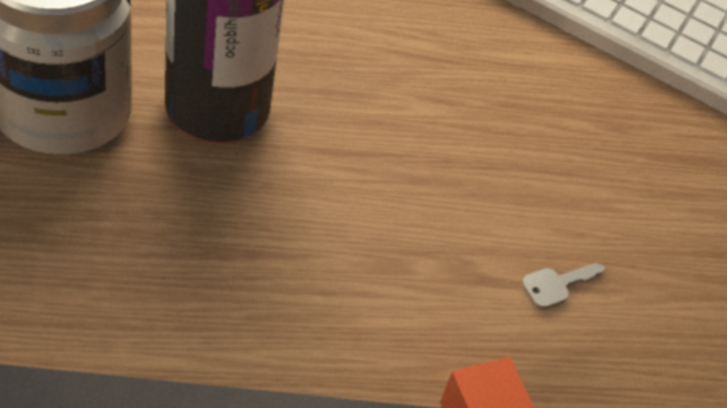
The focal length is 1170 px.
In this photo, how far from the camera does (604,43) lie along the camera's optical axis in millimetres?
671

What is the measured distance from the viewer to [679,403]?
0.536 metres

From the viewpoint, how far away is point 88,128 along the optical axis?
55.8cm

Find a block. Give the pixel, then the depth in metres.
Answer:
(486,405), 0.488 metres

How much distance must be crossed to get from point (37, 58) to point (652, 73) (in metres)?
0.342

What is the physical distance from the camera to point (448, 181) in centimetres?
59.9

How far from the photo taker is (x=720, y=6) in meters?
0.694

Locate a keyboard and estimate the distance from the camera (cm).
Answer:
(665, 7), 68.5 cm

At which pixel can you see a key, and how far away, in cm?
[556,284], 56.3 cm

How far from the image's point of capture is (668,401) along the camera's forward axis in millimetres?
535

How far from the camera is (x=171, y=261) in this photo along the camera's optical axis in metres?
0.544

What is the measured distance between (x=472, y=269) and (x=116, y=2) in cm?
20.6

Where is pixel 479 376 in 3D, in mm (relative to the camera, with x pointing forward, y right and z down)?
(496, 49, 74)

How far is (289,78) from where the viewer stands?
0.626m

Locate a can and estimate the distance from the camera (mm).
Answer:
(224, 2), 513 mm

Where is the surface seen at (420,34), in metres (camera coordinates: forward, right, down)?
(0.663, 0.032, -0.096)
